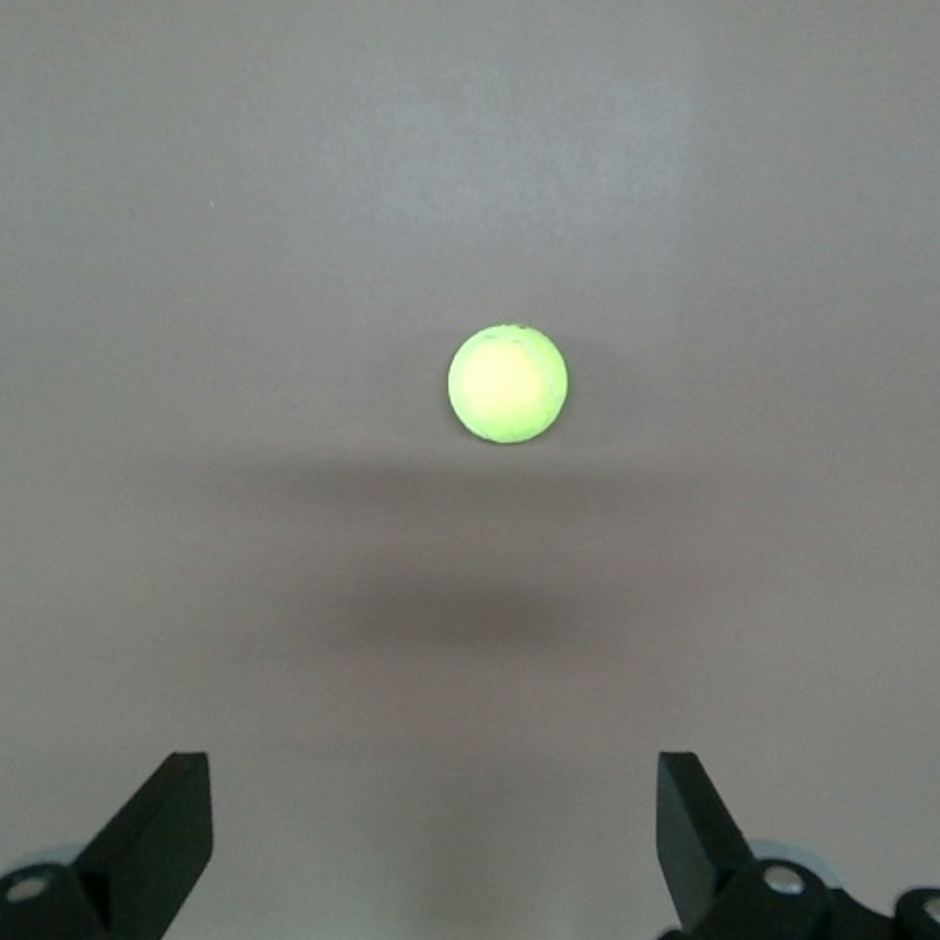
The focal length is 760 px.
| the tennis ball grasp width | 66 mm |
